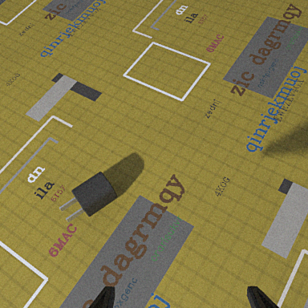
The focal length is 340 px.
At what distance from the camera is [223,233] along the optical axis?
0.291 metres

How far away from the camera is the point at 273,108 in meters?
0.352

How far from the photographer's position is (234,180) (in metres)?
0.315

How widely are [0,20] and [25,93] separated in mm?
152

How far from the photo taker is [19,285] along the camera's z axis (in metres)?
0.286

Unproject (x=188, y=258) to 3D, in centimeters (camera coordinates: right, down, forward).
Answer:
(2.8, 8.6, 28.4)

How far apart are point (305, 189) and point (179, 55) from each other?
20.8 cm

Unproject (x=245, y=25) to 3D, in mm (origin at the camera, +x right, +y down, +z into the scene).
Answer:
(112, -157, 420)

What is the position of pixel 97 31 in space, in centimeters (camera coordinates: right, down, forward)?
(-7.3, -15.7, 44.3)

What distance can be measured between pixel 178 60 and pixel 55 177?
0.193 m

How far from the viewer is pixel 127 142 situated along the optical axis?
349 millimetres

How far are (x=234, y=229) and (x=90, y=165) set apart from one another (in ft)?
0.489

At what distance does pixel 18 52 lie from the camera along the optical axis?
438 mm

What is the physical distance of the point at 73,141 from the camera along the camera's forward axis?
35.7cm

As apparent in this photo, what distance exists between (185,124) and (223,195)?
0.285 feet

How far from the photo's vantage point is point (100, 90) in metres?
0.389

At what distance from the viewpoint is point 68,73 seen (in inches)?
16.11
